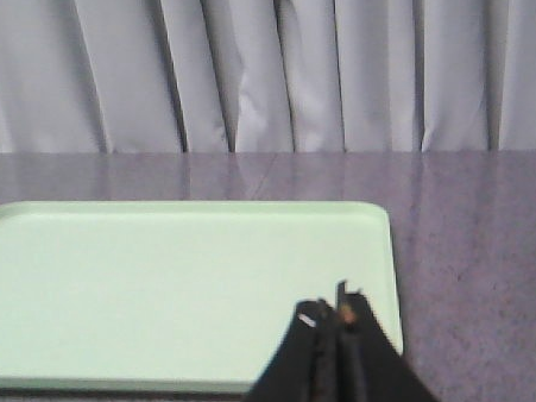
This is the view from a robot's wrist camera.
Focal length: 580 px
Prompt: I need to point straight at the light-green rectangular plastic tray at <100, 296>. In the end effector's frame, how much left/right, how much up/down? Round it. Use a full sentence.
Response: The alignment correction needed for the light-green rectangular plastic tray at <100, 296> in the gripper's frame is 6 inches to the left and 6 inches down.

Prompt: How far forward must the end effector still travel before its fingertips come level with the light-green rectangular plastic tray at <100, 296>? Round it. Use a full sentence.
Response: For the fingertips to be even with the light-green rectangular plastic tray at <100, 296>, the arm must advance 10 inches.

